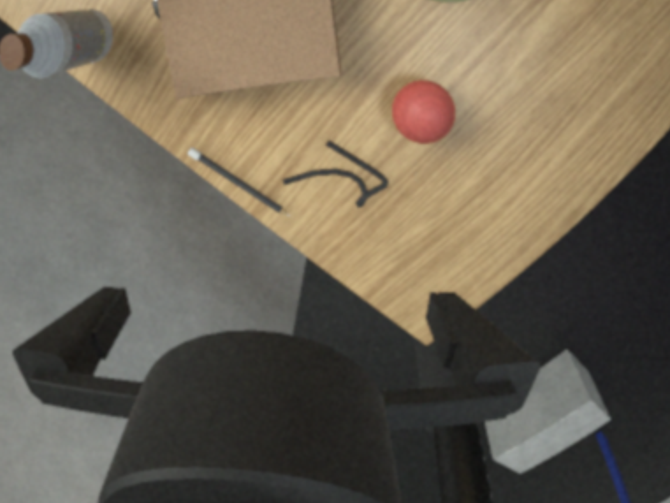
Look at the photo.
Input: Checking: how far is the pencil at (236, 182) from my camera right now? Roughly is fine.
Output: Roughly 0.42 meters.
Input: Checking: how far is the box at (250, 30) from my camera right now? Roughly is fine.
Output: Roughly 0.31 meters.
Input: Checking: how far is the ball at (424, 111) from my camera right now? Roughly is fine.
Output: Roughly 0.33 meters.
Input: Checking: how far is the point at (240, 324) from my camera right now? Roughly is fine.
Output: Roughly 0.85 meters.
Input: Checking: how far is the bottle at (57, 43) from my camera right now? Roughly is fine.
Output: Roughly 0.27 meters.
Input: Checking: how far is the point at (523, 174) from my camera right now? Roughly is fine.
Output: Roughly 0.41 meters.
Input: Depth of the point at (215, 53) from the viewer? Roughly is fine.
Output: About 0.32 meters from the camera.
